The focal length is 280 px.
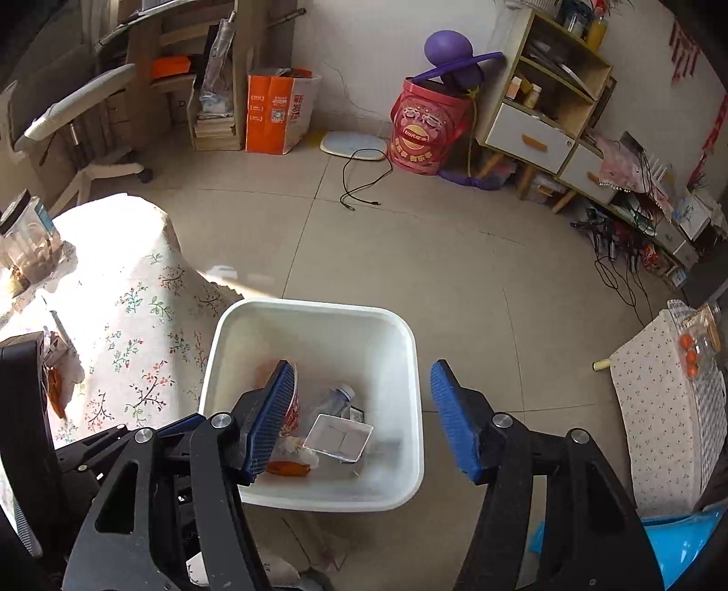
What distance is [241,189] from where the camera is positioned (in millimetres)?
825

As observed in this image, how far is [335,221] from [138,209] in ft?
1.769

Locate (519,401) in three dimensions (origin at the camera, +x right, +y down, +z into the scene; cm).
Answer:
(37.7, 25.2, 57.1)

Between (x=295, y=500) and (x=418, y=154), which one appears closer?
(x=295, y=500)

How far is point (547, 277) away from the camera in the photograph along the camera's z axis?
834 millimetres

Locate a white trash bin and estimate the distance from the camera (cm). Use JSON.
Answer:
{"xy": [410, 346], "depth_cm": 31.0}

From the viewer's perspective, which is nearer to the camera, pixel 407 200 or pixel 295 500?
pixel 295 500

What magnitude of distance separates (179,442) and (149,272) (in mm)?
346

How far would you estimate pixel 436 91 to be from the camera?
30.29 inches

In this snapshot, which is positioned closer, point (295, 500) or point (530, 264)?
point (295, 500)

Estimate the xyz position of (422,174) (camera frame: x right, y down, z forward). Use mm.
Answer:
(234, -490, 1029)

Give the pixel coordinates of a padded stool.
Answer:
[660, 409]

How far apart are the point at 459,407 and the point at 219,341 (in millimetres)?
272

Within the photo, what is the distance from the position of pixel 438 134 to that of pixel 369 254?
1.822 ft

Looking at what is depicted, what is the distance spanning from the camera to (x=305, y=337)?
361mm

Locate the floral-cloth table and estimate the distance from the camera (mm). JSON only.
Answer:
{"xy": [137, 309], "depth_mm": 275}

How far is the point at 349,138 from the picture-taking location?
1.084 meters

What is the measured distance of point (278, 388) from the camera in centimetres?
9.7

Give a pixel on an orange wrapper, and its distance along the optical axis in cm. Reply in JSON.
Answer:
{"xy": [289, 467], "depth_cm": 39.3}

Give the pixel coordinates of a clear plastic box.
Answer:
(339, 439)

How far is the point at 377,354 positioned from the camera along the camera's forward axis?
0.370m

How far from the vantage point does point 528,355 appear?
2.122 ft

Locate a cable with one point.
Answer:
[364, 182]
